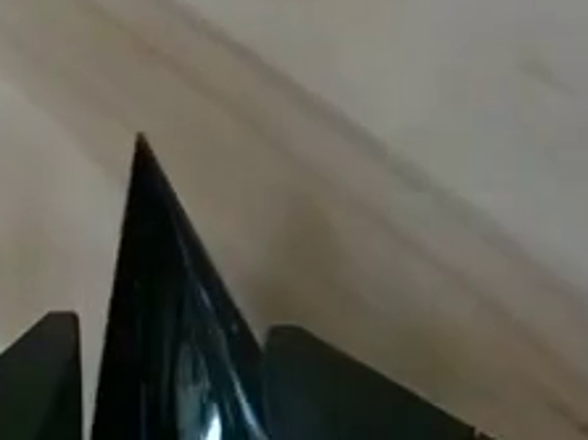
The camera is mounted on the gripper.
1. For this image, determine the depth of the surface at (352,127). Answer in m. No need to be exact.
Approx. 0.14 m.
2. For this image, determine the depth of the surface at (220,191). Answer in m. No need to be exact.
Approx. 0.15 m.
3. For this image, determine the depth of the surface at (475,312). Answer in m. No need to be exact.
Approx. 0.13 m.
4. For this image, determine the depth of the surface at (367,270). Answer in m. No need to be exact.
Approx. 0.13 m.
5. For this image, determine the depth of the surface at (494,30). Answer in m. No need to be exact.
Approx. 0.13 m.
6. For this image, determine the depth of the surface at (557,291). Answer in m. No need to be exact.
Approx. 0.12 m.
